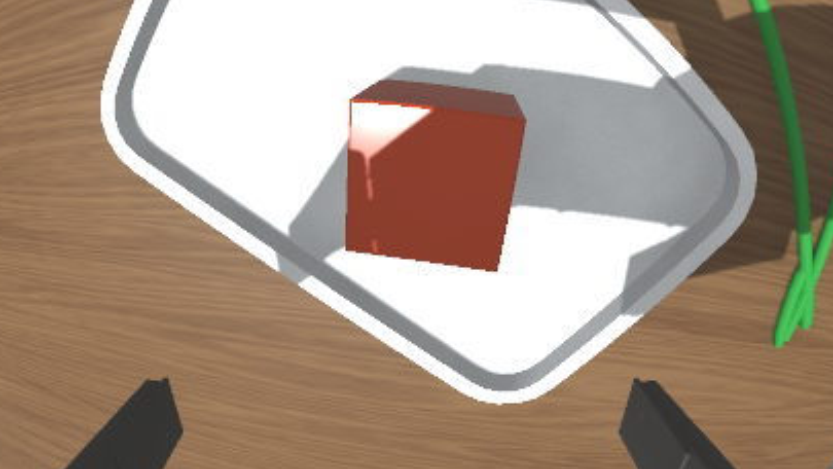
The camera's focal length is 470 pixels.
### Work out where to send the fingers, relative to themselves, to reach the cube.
0.007 m right; 0.050 m up; 0.018 m forward.

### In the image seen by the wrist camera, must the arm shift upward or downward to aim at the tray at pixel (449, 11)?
Up.

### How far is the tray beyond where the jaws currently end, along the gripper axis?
0.048 m.

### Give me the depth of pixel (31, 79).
0.136 m.

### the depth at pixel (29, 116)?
0.145 m.

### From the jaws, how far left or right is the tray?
0.013 m right.

